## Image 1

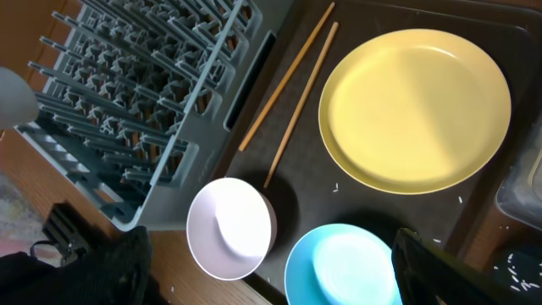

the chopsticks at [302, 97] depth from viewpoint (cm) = 36.5
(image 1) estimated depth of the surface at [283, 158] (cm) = 36.3
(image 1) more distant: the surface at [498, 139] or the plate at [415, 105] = plate at [415, 105]
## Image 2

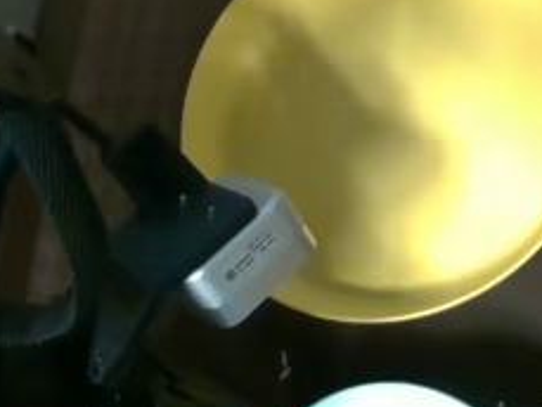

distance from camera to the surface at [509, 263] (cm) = 29.6
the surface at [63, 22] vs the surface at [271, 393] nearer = surface at [271, 393]
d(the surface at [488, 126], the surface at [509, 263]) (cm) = 6.2
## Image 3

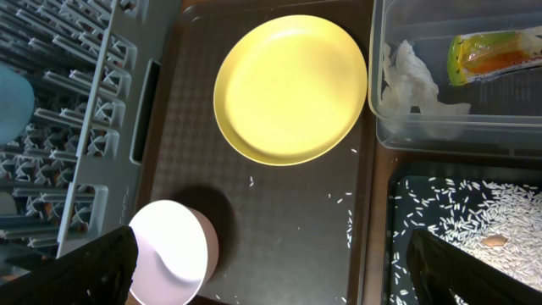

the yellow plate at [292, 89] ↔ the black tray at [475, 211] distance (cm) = 22.6
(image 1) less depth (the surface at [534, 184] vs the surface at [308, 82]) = surface at [534, 184]
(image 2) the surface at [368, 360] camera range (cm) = 31.8
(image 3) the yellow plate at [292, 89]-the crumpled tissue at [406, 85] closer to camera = crumpled tissue
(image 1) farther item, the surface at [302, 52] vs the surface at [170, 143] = surface at [302, 52]
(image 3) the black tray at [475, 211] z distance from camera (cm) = 25.3
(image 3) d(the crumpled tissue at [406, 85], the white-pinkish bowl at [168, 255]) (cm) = 34.3
